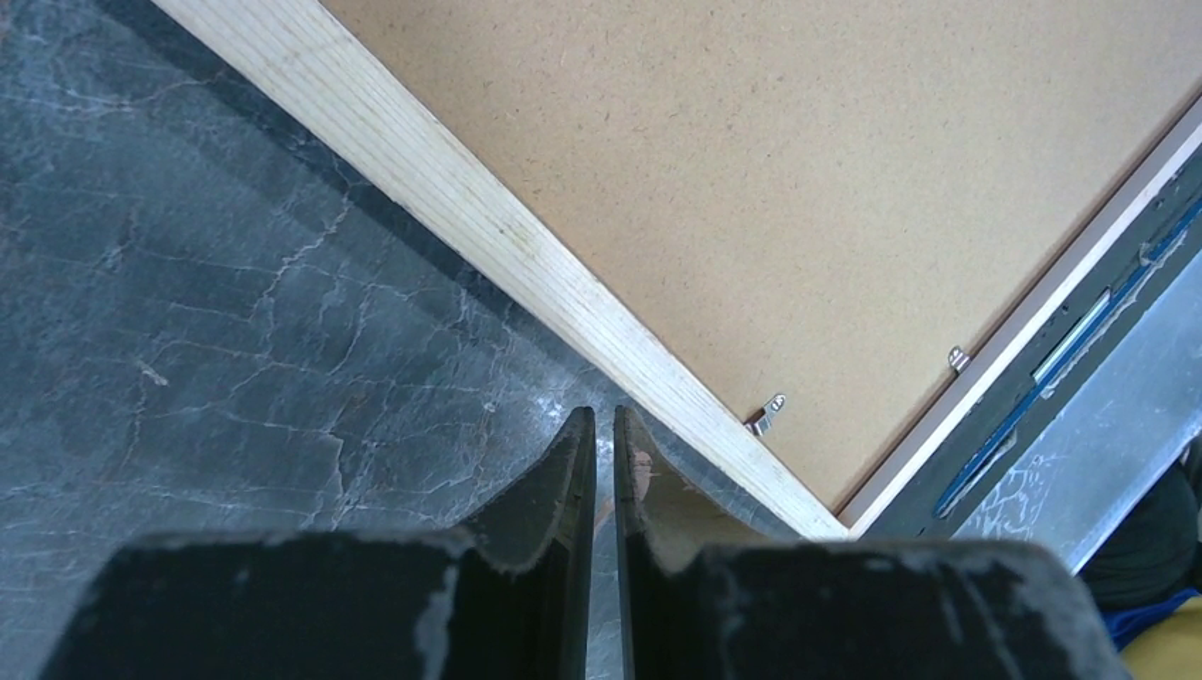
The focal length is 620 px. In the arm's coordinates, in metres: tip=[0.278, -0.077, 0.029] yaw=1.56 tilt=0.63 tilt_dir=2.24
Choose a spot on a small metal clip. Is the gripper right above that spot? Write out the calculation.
Small metal clip: pixel (757, 425)
Spot straight below the gripper: (561, 374)
Gap right in the picture ≈ 0.065 m
Gap up in the picture ≈ -0.036 m
Picture right, in the arm's axes = (cos(yaw), sin(yaw)) = (cos(1.56), sin(1.56)) = (0.011, 1.000)
Picture up, in the arm's axes = (-sin(yaw), cos(yaw)) = (-1.000, 0.011)
Move = gap right × picture right + gap up × picture up = 0.065 × (0.011, 1.000) + (-0.036) × (-1.000, 0.011) = (0.037, 0.065) m
Target = tip + move = (0.278, -0.077) + (0.037, 0.065) = (0.315, -0.012) m
Length of the move = √(0.037² + 0.065²) = 0.075 m
Lined up (within 0.02 m)? 0.075 ≥ 0.02, so no
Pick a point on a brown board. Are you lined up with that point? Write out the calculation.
Brown board: pixel (815, 170)
Spot straight below the gripper: (561, 374)
Gap right in the picture ≈ 0.070 m
Gap up in the picture ≈ 0.049 m
Picture right, in the arm's axes = (cos(yaw), sin(yaw)) = (cos(1.56), sin(1.56)) = (0.011, 1.000)
Picture up, in the arm's axes = (-sin(yaw), cos(yaw)) = (-1.000, 0.011)
Move = gap right × picture right + gap up × picture up = 0.070 × (0.011, 1.000) + 0.049 × (-1.000, 0.011) = (-0.048, 0.071) m
Target = tip + move = (0.278, -0.077) + (-0.048, 0.071) = (0.230, -0.006) m
Length of the move = √((-0.048)² + 0.071²) = 0.086 m
Lined up (within 0.02 m)? 0.086 ≥ 0.02, so no
